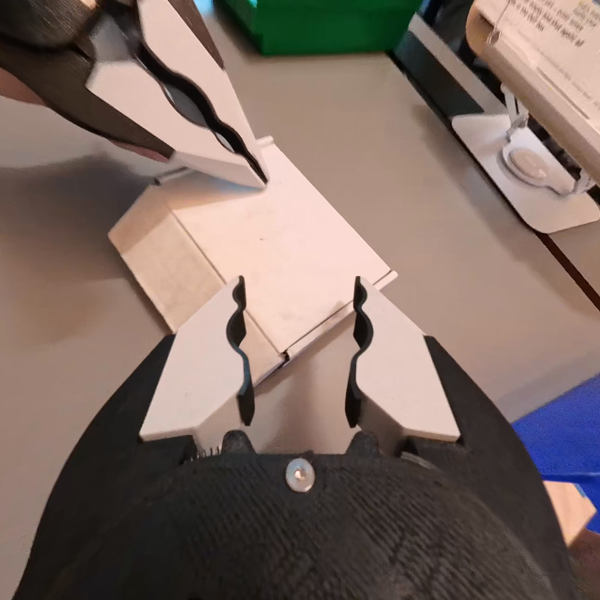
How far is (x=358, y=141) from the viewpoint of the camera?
1.074ft

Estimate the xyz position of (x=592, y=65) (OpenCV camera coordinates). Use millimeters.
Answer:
(275, -220, 237)

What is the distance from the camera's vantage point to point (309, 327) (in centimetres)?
15.7

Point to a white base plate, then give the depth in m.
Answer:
(526, 182), 0.363 m

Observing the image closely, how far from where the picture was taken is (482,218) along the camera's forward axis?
1.047 feet

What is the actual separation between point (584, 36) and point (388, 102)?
0.657ft

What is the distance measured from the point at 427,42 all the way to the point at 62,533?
30.08 inches

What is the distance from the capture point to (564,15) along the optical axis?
0.25 m

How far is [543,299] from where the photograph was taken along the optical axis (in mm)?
286

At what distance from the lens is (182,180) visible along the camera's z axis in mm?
178

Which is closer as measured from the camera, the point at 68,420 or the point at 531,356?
the point at 68,420

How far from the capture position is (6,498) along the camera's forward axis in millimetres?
137

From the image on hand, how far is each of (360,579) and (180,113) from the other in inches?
7.60

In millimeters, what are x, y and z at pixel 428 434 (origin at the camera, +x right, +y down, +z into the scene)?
(31, 33, 61)

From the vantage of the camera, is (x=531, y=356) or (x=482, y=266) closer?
(x=531, y=356)

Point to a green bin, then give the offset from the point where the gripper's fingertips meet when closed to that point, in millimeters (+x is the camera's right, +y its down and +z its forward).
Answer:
(324, 26), offset (35, -373, 203)

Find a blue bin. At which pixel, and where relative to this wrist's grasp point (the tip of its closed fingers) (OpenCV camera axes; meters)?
(558, 438), offset (0.161, 0.101, 0.004)

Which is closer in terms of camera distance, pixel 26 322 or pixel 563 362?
pixel 26 322

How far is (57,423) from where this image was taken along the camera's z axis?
0.506 ft

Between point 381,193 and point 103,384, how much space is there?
1.048 feet
